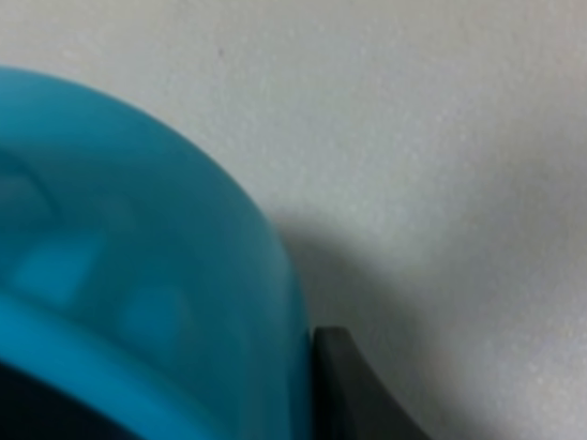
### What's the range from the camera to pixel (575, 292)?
Approximately 13.4 centimeters.

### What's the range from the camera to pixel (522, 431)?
Approximately 13.2 centimeters.

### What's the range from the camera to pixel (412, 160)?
Approximately 14.5 centimeters.

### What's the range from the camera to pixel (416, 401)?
Approximately 13.7 centimeters.

